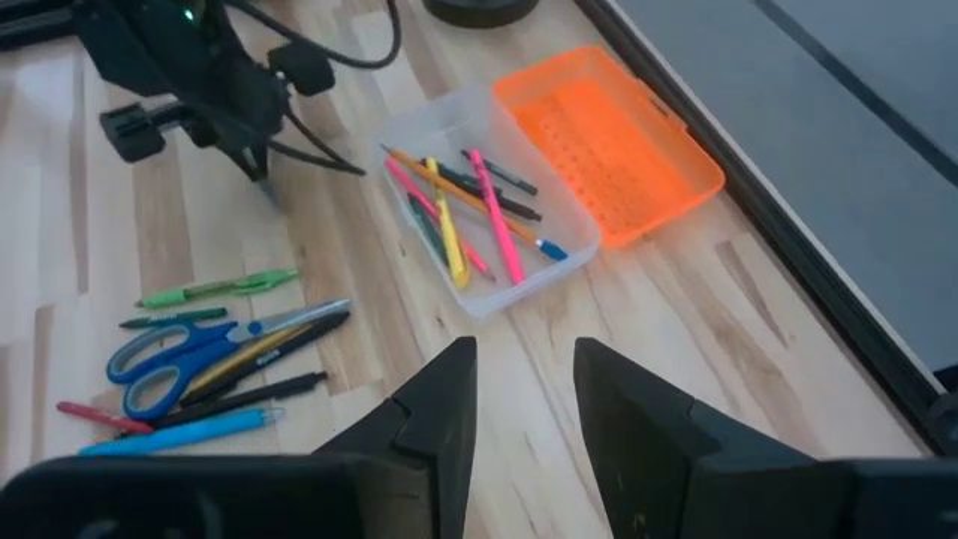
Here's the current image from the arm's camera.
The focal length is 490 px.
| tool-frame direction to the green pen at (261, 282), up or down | down |
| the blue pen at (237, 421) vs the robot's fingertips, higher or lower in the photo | lower |
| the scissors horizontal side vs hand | left |
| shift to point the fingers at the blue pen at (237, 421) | left: 7.6 inches, then down: 6.9 inches |
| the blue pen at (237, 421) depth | 14.3 inches |
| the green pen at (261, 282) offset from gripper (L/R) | left: 7.9 inches |
